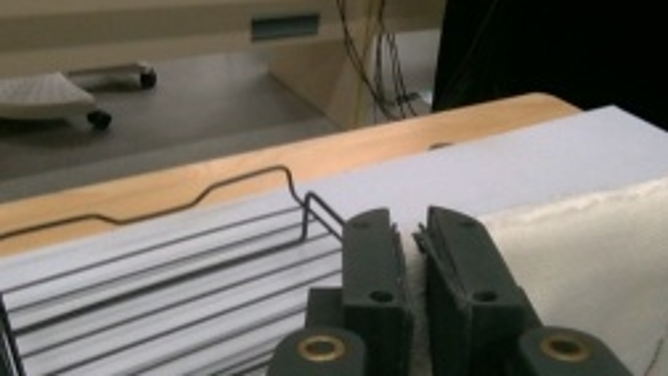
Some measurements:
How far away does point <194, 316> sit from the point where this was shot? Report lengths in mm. 350 millimeters.
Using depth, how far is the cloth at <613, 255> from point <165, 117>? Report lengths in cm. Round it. 187 centimeters.
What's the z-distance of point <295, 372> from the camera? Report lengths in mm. 64 millimeters.
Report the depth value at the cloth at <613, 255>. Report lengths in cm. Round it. 14 centimeters.
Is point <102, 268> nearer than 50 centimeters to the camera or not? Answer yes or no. Yes.
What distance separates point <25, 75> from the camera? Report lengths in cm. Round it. 131 centimeters.
